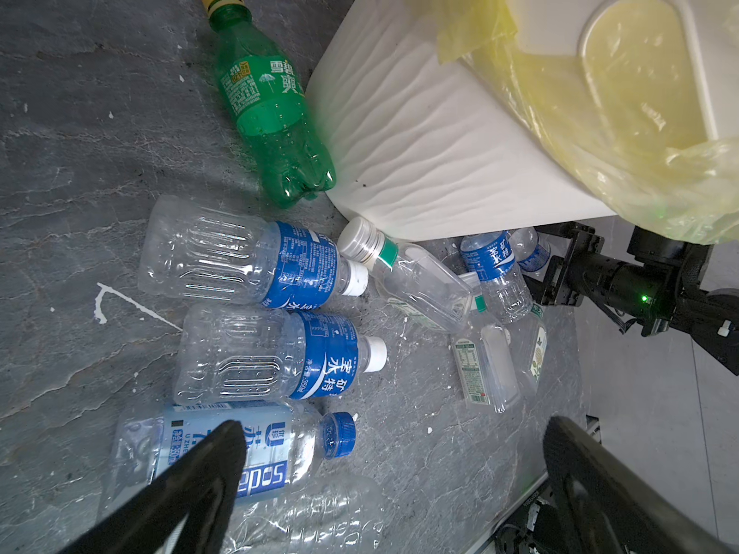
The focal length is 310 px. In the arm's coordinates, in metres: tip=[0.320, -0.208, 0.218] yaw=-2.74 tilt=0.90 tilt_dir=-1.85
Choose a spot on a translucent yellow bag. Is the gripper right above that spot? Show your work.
Translucent yellow bag: pixel (610, 112)
Spot straight below the gripper: (254, 380)
Error right in the image: about 0.076 m
Error up in the image: about 0.111 m
Image right, in the arm's axes = (cos(yaw), sin(yaw)) = (cos(-2.74), sin(-2.74)) = (-0.920, -0.391)
Image up, in the arm's axes = (-sin(yaw), cos(yaw)) = (0.391, -0.920)
Move = error right * image right + error up * image up = 0.076 * (-0.920, -0.391) + 0.111 * (0.391, -0.920) = (-0.027, -0.132) m
Goal = tip + move = (0.320, -0.208) + (-0.027, -0.132) = (0.293, -0.340) m
Distance to move = sqrt((-0.027)^2 + (-0.132)^2) = 0.135 m
Lined up (within 0.02 m)? 0.135 >= 0.02, so no
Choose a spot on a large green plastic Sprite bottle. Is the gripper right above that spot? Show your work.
Large green plastic Sprite bottle: pixel (256, 75)
Spot straight below the gripper: (254, 380)
Error right in the image: about -0.015 m
Error up in the image: about 0.202 m
Image right, in the arm's axes = (cos(yaw), sin(yaw)) = (cos(-2.74), sin(-2.74)) = (-0.920, -0.391)
Image up, in the arm's axes = (-sin(yaw), cos(yaw)) = (0.391, -0.920)
Move = error right * image right + error up * image up = -0.015 * (-0.920, -0.391) + 0.202 * (0.391, -0.920) = (0.093, -0.180) m
Goal = tip + move = (0.320, -0.208) + (0.093, -0.180) = (0.413, -0.388) m
Distance to move = sqrt(0.093^2 + (-0.180)^2) = 0.203 m
Lined up (within 0.02 m)? 0.203 >= 0.02, so no
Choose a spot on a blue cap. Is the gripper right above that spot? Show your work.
Blue cap: pixel (336, 425)
Spot straight below the gripper: (254, 380)
Error right in the image: about 0.075 m
Error up in the image: about -0.044 m
Image right, in the arm's axes = (cos(yaw), sin(yaw)) = (cos(-2.74), sin(-2.74)) = (-0.920, -0.391)
Image up, in the arm's axes = (-sin(yaw), cos(yaw)) = (0.391, -0.920)
Move = error right * image right + error up * image up = 0.075 * (-0.920, -0.391) + (-0.044) * (0.391, -0.920) = (-0.086, 0.011) m
Goal = tip + move = (0.320, -0.208) + (-0.086, 0.011) = (0.234, -0.197) m
Distance to move = sqrt((-0.086)^2 + 0.011^2) = 0.087 m
Lined up (within 0.02 m)? 0.087 >= 0.02, so no
